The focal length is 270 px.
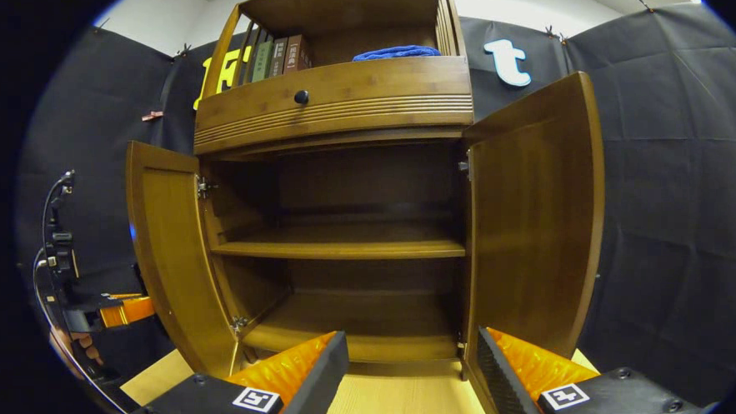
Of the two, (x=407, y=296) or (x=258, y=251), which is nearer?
(x=258, y=251)

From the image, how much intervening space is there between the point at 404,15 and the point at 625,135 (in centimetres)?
94.7

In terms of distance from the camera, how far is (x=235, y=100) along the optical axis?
0.440m

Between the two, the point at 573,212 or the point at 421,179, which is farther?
the point at 421,179

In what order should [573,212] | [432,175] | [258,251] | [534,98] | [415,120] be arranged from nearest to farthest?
1. [573,212]
2. [534,98]
3. [415,120]
4. [258,251]
5. [432,175]

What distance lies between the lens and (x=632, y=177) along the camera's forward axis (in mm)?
606

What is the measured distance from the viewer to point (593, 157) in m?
0.124

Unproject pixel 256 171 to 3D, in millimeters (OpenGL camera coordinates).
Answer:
(-318, 115, -704)

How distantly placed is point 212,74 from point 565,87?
0.648m

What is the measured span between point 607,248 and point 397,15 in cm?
125.9

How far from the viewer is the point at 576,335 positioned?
136 millimetres

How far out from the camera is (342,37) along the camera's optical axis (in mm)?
769

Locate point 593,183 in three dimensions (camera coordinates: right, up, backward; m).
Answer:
(0.144, 0.019, -0.126)

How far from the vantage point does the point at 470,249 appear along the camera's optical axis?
16.44 inches

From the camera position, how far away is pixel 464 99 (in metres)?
0.381

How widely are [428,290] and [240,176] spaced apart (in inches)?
26.94

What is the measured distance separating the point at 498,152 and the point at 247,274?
0.643 metres

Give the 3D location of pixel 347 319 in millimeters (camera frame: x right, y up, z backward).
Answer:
(-68, -353, -684)

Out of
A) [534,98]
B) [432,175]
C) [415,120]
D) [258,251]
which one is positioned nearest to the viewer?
[534,98]

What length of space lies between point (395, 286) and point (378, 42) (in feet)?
3.082

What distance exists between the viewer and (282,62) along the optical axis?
2.131ft

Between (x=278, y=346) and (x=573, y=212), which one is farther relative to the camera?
(x=278, y=346)

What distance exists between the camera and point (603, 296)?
712 millimetres
